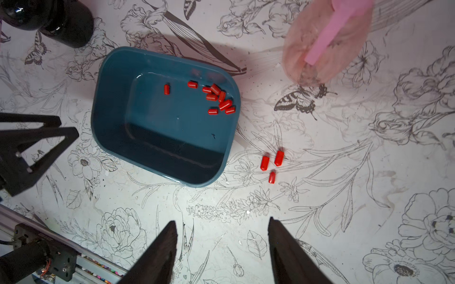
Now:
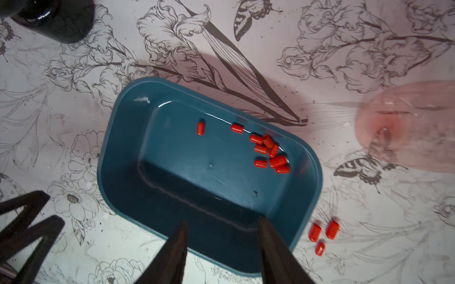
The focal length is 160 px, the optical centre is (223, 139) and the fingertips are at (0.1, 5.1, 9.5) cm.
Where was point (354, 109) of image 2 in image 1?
[281, 52]
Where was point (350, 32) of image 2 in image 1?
out of view
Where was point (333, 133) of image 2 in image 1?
[268, 75]
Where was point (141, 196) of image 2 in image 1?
[132, 151]
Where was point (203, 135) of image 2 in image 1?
[169, 95]
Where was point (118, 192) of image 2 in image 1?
[113, 147]
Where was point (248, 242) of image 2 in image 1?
[207, 174]
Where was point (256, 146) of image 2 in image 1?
[207, 95]
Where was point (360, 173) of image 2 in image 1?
[296, 105]
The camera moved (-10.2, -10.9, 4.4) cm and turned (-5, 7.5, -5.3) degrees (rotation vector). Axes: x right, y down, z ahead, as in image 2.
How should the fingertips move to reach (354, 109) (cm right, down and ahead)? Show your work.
In image 1: (281, 52)
Lens distortion: small
With the camera's turn undone = (281, 52) rotated by (5, -7.5, 5.3) degrees = (269, 42)
Parallax in x = 269 − 354 = -85 px
Pixels from centre = 269 − 223 = 46 px
Depth = (focal length × move right − pixels from centre × move ahead) ÷ parallax = (160 × (-10.2) − 46 × 4.4) ÷ (-85) = (-1632 − 202.4) ÷ (-85) = -1834.4 ÷ (-85) = 21.6 cm
Right of the camera ≈ 17.8 cm
Down from the camera ≈ -3.7 cm
From the fingertips = (right, down, depth) − fingertips = (17.8, -3.7, 21.6) − (0.1, 5.1, 9.5) = (17.7, -8.8, 12.1) cm
Is that point where the fingertips would close? no
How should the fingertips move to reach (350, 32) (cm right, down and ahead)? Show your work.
In image 1: out of view, so can't triangulate
Estimated depth ≈ 20.7 cm
Right of the camera ≈ 16.5 cm
Down from the camera ≈ -12.9 cm
From the fingertips = (right, down, depth) − fingertips = (16.5, -12.9, 20.7) − (0.1, 5.1, 9.5) = (16.4, -18.0, 11.2) cm
Is that point where the fingertips would close? no
